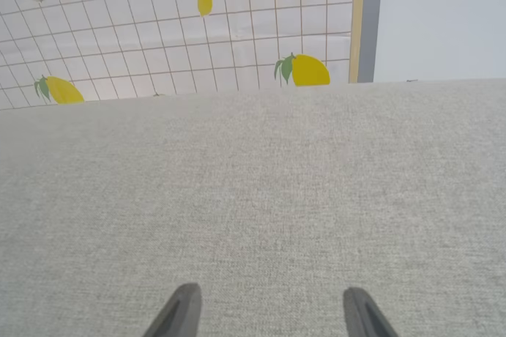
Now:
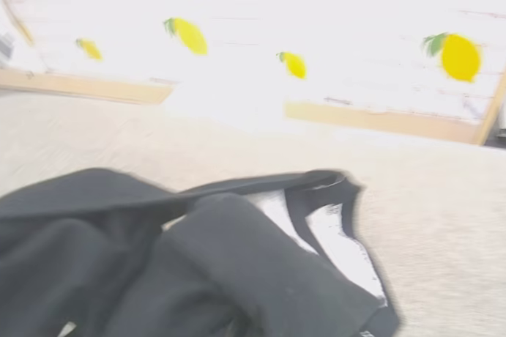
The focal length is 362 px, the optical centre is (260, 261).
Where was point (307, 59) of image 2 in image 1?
hidden
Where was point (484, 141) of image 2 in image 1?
hidden
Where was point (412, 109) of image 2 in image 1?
hidden
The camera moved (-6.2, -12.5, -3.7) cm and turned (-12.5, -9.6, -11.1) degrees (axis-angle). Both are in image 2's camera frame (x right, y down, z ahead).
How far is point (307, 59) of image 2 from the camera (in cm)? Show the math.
Same point in image 1: hidden, so can't triangulate
Depth ~ 78.0 cm
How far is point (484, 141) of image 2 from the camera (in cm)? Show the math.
Same point in image 1: hidden, so can't triangulate
Depth ~ 79.5 cm
